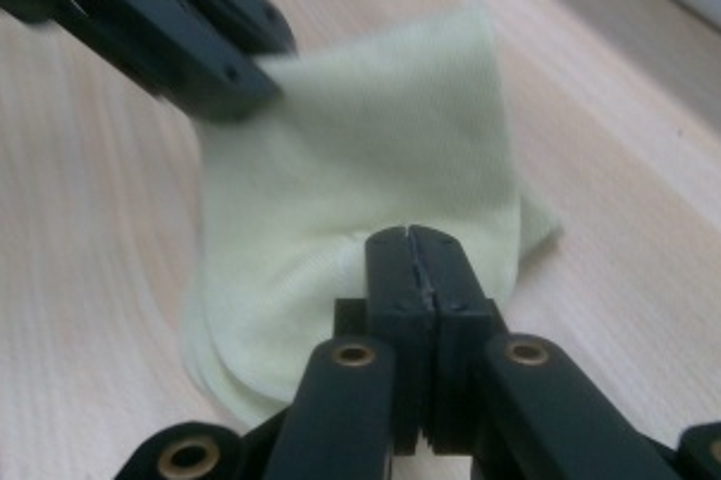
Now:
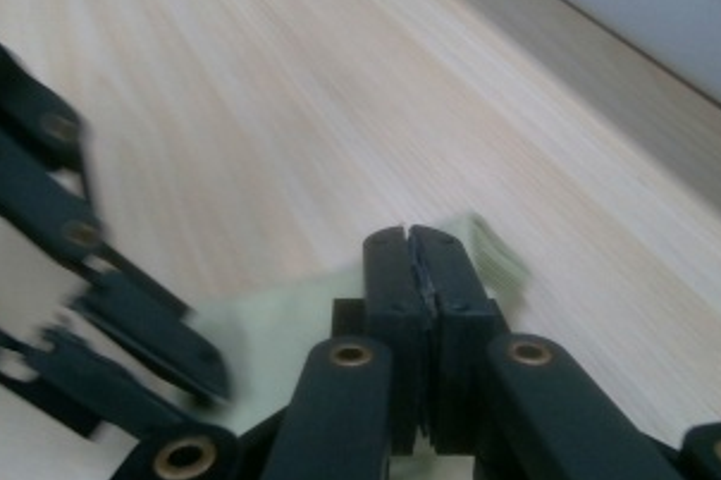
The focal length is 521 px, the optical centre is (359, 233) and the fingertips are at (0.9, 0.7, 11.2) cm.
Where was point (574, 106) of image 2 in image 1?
[608, 56]
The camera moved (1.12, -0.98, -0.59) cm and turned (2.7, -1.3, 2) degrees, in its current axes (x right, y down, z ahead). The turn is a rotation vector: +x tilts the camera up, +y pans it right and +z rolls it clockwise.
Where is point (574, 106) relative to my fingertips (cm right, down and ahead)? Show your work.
Match in image 1: (608, 56)
Lens distortion: small
With the camera's turn undone = (608, 56) rotated by (-2.7, 1.3, -2) degrees = (613, 73)
Shift in x = 613 − 574 = 39 px
Pixels from centre = 613 − 359 = 254 px
Depth = (focal length × move right − pixels from centre × move ahead) ÷ shift = (521 × 1.12 − 254 × (-0.59)) ÷ 39 = (583.52 − (-149.86)) ÷ 39 = 733.38 ÷ 39 = 18.8 cm
Right of the camera = (x − centre x) × depth ÷ focal length = (574 − 359) × 18.8 ÷ 521 = 7.8 cm
Down from the camera = (y − centre y) × depth ÷ focal length = (106 − 233) × 18.8 ÷ 521 = -4.6 cm
From the fingertips = (right, down, depth) − fingertips = (7.8, -4.6, 18.8) − (0.9, 0.7, 11.2) = (6.9, -5.3, 7.6) cm
Would the fingertips close on that exact spot? no
